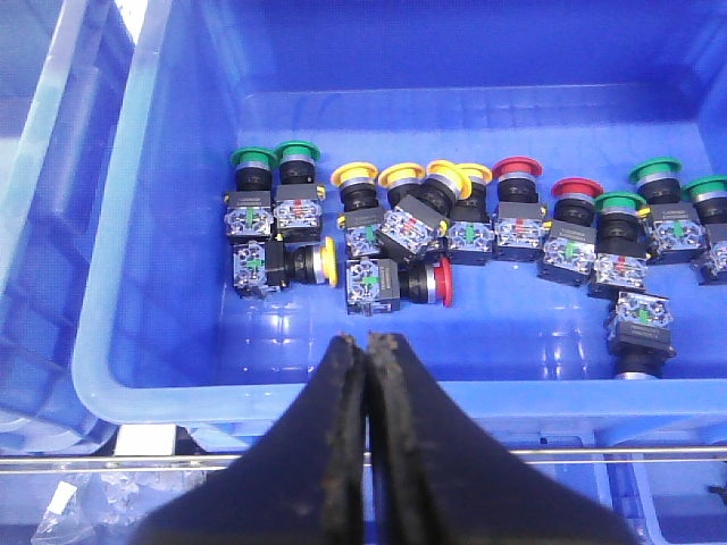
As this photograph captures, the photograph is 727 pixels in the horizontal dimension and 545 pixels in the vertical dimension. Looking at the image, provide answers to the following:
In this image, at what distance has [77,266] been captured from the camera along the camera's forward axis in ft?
1.091

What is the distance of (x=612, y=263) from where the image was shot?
1.307 feet

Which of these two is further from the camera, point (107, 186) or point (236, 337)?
point (236, 337)

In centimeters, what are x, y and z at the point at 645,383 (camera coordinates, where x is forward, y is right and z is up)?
(23.7, 11.9, -5.7)

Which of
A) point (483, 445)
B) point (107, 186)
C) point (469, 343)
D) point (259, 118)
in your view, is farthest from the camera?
point (259, 118)

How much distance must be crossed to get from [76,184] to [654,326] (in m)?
0.371

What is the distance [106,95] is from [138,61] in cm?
5.4

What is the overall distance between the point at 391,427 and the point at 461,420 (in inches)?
0.47

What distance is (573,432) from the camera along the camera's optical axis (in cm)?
36.5

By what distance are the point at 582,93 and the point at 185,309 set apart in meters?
0.386

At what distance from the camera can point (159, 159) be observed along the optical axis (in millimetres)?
312

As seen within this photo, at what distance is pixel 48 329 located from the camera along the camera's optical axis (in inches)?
12.18

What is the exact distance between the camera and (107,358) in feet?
0.805

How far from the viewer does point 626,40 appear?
1.507 feet

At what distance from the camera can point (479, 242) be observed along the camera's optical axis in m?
0.413

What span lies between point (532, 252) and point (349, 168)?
152mm

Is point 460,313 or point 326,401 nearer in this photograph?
point 326,401

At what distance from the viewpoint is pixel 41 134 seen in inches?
11.72

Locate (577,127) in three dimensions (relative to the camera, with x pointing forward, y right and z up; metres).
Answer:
(0.487, 0.185, 0.104)

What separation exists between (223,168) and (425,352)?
0.209 m

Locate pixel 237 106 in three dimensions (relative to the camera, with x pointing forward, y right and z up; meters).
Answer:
(0.489, -0.111, 0.123)

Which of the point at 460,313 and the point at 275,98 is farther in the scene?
the point at 275,98

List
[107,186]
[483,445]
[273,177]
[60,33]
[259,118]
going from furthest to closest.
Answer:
[259,118], [273,177], [60,33], [107,186], [483,445]
